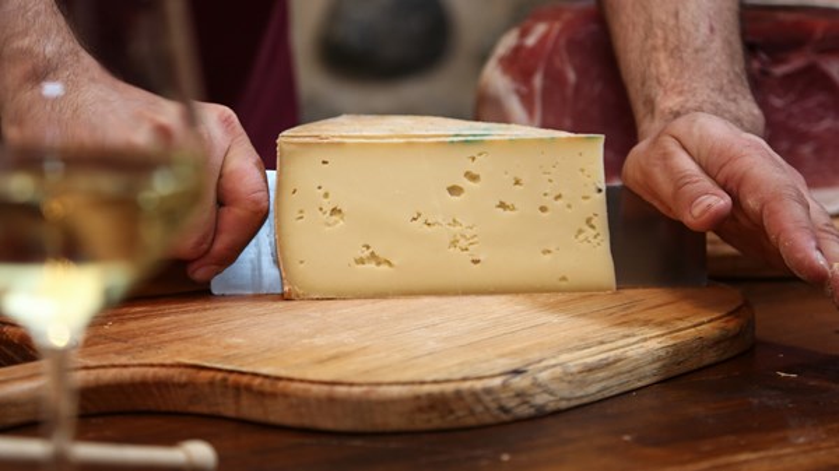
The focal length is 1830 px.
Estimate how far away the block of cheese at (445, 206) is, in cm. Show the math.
Edges: (273, 209), (606, 198)
Physical span ≈ 16.9 cm
Span in the image = √((606 − 273)² + (209 − 198)²) = 333 px
Distance from the camera = focal length × physical span ÷ span in the image = 1830 × 16.9 ÷ 333 = 92.9 cm
